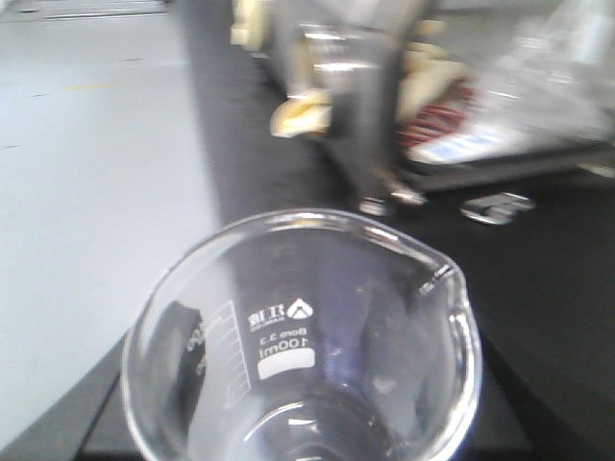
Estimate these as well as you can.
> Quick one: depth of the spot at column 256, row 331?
11.1 centimeters
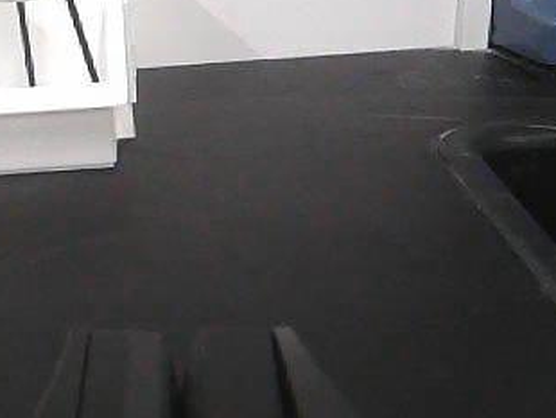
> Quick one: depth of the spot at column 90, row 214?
54.1 centimeters
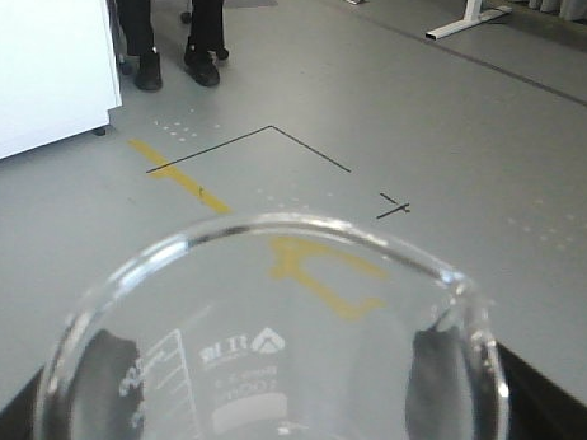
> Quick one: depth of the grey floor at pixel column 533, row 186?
210.1 centimeters
